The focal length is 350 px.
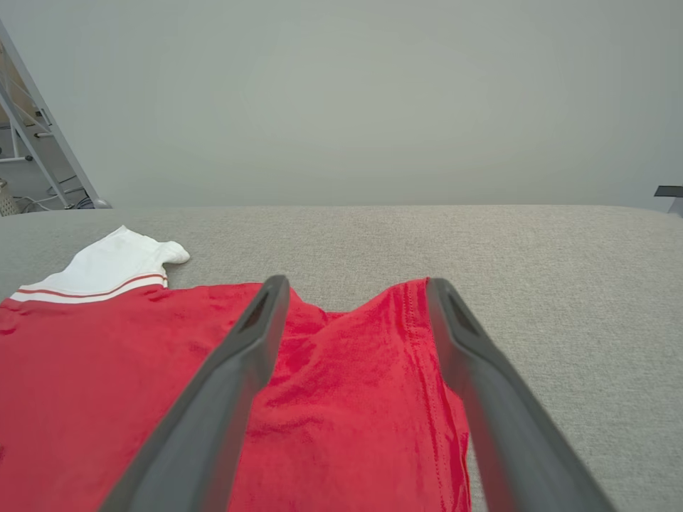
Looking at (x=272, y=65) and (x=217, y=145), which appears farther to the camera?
(x=217, y=145)

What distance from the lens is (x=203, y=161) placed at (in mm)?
699

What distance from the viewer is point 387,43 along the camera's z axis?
503 mm

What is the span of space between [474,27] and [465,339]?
0.533 metres

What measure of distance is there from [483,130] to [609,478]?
0.495 metres

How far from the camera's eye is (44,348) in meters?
0.290

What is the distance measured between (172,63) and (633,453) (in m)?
0.747

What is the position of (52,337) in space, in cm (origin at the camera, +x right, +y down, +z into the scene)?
(-25.1, 7.1, 29.8)

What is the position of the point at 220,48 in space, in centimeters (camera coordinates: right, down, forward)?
(-19.4, -33.5, 55.4)

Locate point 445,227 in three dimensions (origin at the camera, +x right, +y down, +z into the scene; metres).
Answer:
(0.117, -0.032, 0.391)

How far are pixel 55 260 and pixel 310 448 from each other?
0.391 meters

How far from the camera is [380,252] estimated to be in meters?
0.354

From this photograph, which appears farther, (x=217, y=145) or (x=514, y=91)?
(x=217, y=145)

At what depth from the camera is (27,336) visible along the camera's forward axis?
30.2cm

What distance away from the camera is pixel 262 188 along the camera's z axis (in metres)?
0.710

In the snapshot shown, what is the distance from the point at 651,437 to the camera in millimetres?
196

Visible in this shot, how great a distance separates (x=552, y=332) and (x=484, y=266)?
0.085 metres

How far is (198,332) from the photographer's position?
27.0 cm

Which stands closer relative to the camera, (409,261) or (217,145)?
(409,261)

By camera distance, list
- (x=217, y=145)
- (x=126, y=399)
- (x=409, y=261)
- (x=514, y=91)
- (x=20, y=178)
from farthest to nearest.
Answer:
(x=20, y=178) → (x=217, y=145) → (x=514, y=91) → (x=409, y=261) → (x=126, y=399)

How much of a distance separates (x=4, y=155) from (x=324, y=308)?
282.8cm

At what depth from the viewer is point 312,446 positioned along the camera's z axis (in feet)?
0.663

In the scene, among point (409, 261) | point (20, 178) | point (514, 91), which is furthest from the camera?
point (20, 178)
